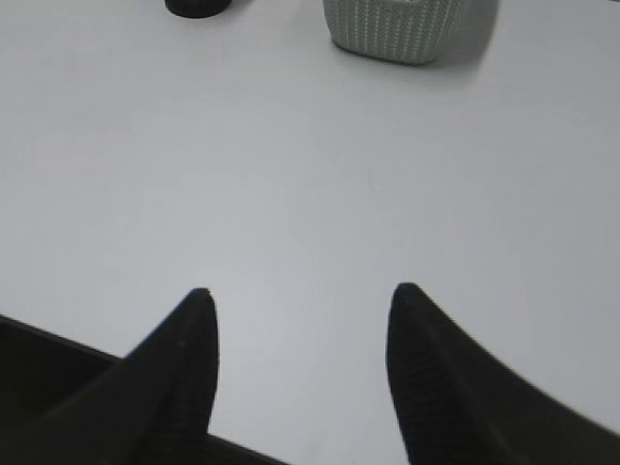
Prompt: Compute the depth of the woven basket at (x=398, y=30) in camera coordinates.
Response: Its depth is about 0.493 m.

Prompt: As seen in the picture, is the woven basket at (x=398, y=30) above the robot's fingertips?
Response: Yes.

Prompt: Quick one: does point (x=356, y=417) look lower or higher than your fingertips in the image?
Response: In the image, point (x=356, y=417) appears lower than the fingertips.

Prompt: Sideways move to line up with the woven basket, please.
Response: Maybe 0.096 m right.

